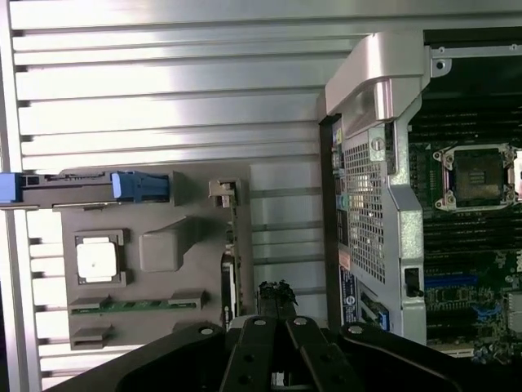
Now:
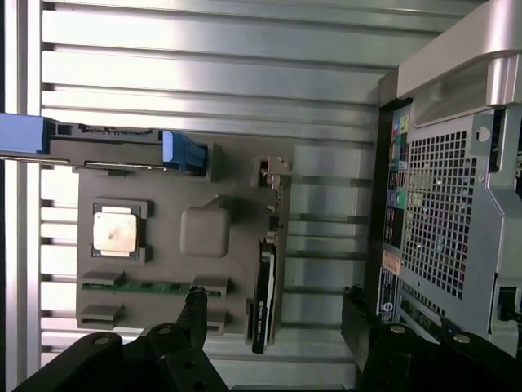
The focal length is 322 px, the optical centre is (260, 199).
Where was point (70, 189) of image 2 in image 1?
[54, 226]
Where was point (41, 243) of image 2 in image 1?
[32, 278]
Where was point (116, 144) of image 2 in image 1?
[76, 187]
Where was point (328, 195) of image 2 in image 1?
[285, 205]
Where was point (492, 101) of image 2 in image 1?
[379, 117]
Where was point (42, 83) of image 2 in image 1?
[20, 136]
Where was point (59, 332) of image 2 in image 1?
[56, 357]
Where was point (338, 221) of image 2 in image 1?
[298, 228]
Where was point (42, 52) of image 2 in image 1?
[19, 109]
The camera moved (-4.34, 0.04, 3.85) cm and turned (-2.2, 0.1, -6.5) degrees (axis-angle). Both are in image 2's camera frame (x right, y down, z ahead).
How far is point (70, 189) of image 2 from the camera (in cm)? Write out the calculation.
Match in image 1: (54, 226)
Lens distortion: small
Corrected for the turn = (54, 226) rotated by (2.2, -0.1, 6.5) degrees = (52, 190)
Disparity in x = 52 - 70 = -18 px
Pixels from centre = 52 - 260 = -208 px
Depth = (focal length × move right - pixels from centre × move ahead) / disparity = (322 × (-4.34) - (-208) × 3.85) / (-18) = (-1397.48 - (-800.8)) / (-18) = -596.68 / (-18) = 33.1 cm
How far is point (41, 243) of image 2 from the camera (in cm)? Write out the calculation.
Match in image 1: (32, 278)
Lens distortion: small
Corrected for the turn = (32, 278) rotated by (2.2, -0.1, 6.5) degrees = (26, 239)
Disparity in x = 26 - 41 = -15 px
Pixels from centre = 26 - 260 = -234 px
Depth = (focal length × move right - pixels from centre × move ahead) / disparity = (322 × (-4.34) - (-234) × 3.85) / (-15) = (-1397.48 - (-900.9)) / (-15) = -496.58 / (-15) = 33.1 cm
